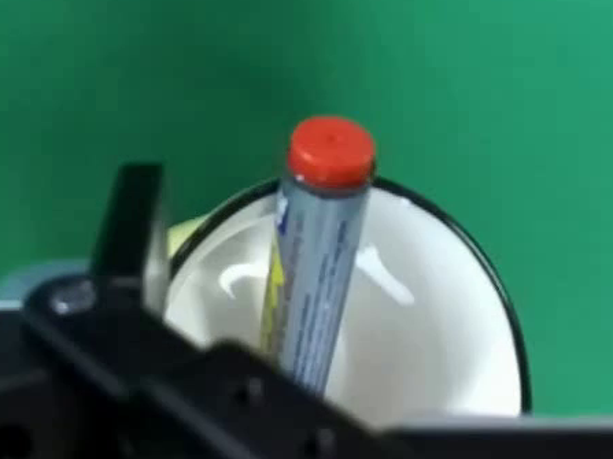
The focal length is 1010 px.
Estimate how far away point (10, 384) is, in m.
0.110
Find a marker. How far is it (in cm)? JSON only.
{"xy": [321, 258], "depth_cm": 19.7}
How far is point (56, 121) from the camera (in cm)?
28.1
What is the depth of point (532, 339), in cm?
32.5
